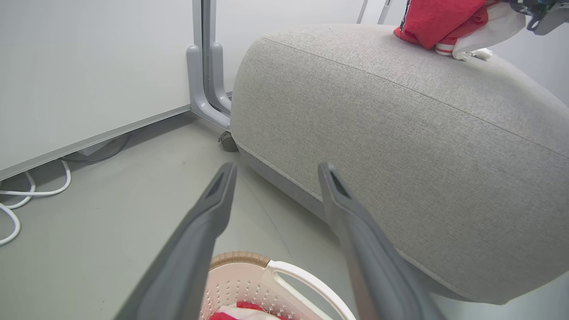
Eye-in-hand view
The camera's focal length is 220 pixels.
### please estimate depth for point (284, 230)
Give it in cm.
46.3 cm from the camera.

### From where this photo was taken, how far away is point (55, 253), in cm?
Roughly 34.7 cm from the viewpoint.

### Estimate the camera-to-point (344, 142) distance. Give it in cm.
Maybe 30.9 cm.

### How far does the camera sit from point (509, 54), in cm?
Around 96.4 cm.

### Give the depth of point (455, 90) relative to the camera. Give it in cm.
It's 25.2 cm away.

